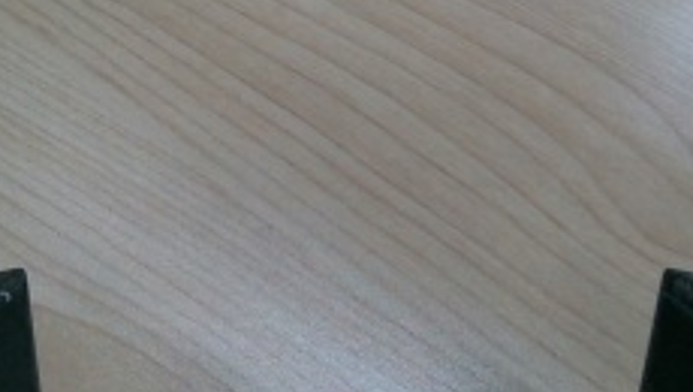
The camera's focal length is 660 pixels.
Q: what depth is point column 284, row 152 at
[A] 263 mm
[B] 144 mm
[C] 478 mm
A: B
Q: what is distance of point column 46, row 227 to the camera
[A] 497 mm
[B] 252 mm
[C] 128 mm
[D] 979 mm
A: C
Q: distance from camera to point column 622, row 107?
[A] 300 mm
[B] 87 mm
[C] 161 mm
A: C
